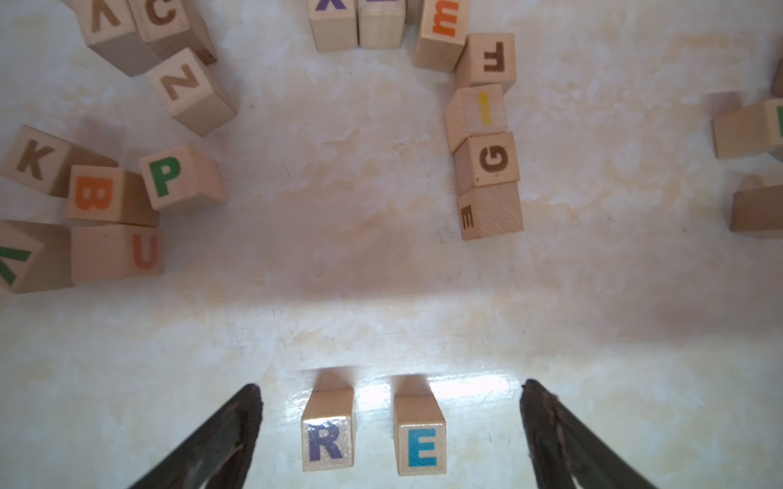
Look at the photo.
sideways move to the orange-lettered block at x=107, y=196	left: 16.0 cm
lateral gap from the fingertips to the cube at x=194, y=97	left: 11.4 cm
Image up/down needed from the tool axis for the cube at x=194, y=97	up
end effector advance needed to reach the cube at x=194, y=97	11.8 cm
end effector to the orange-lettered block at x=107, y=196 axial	8.8 cm
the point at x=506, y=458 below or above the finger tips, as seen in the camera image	below
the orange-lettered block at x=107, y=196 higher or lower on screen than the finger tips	higher
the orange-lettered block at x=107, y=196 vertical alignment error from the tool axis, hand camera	up: 3.8 cm
